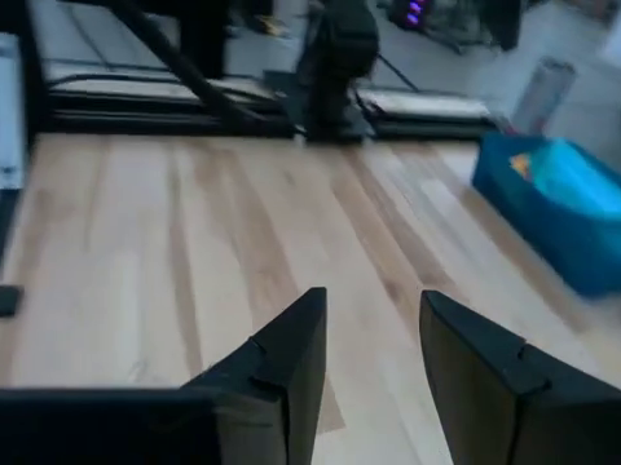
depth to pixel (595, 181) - 47.9 cm
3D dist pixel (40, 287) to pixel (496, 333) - 35.9 cm
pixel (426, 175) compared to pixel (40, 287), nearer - Pixel (40, 287)
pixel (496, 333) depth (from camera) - 7.6 cm
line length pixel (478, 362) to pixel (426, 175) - 55.1 cm
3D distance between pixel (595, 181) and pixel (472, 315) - 50.4 cm
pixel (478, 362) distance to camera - 6.9 cm
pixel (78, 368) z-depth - 29.4 cm
